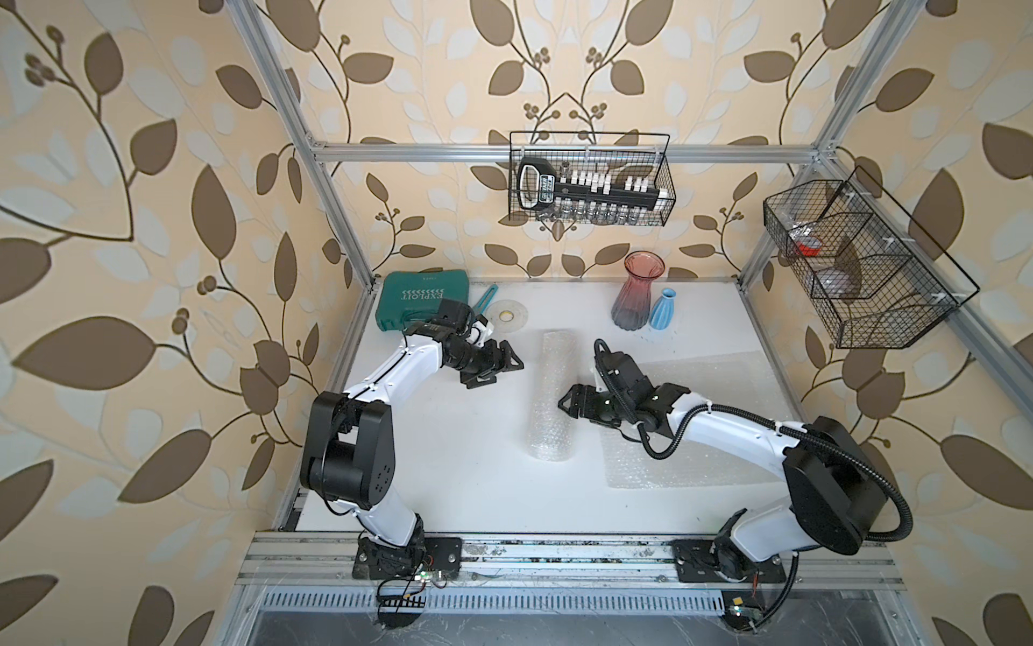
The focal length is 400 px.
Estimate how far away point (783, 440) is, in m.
0.479
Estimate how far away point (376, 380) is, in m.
0.526
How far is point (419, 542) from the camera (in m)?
0.677
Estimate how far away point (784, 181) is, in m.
1.004
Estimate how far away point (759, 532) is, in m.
0.583
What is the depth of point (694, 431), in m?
0.580
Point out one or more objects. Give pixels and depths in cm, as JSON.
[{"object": "red item in basket", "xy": [807, 247], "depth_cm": 82.1}, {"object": "black socket bit holder", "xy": [579, 194], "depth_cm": 85.2}]
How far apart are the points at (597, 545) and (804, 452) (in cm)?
47.9
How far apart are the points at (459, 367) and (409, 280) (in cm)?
50.6
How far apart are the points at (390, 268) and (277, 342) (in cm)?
45.1
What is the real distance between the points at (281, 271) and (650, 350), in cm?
91.2
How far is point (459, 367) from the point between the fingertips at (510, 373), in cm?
14.7
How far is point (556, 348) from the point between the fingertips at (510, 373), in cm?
14.8
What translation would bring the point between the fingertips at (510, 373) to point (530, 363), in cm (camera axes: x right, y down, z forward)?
4.5, -0.6, 15.2
